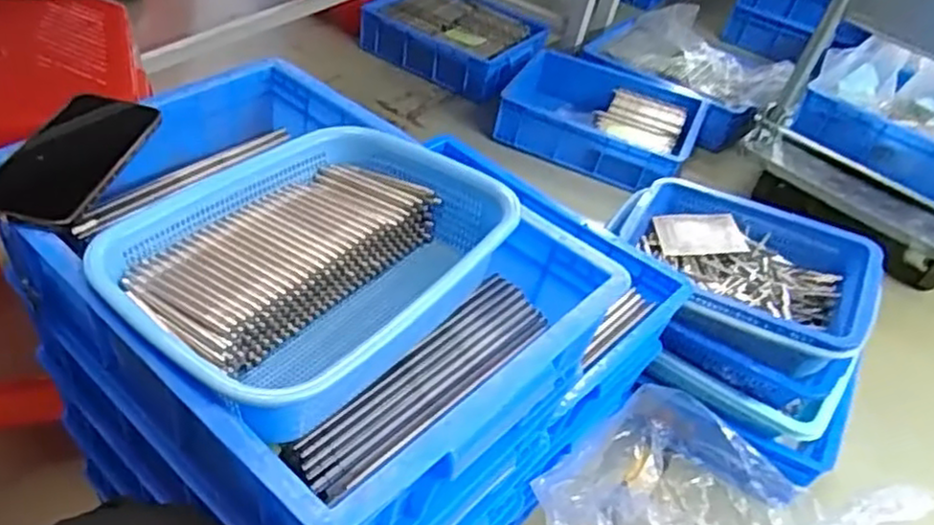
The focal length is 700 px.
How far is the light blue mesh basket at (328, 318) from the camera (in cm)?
51.4
